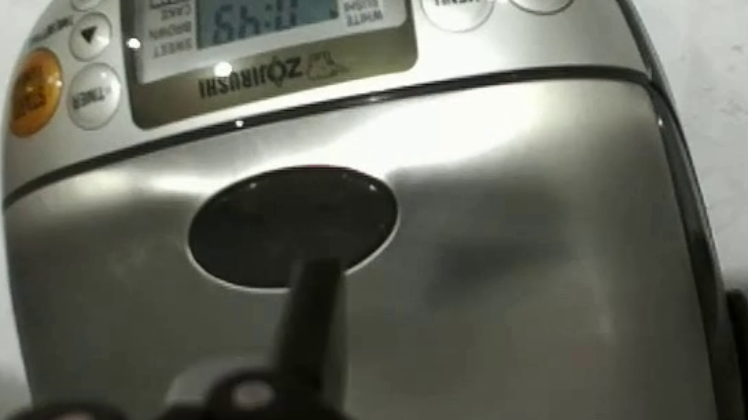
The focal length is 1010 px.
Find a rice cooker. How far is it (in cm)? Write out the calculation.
Location: (341, 76)
Edges: (7, 241), (693, 179)
Size in pixels = √((693 - 7)² + (241 - 179)²) = 689 px
Physical size ≈ 20.5 cm
Depth = focal length × physical size / size in pixels = 1010 × 20.5 / 689 = 30.1 cm
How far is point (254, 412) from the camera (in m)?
0.112
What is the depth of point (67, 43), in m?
0.296
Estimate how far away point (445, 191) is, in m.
0.268
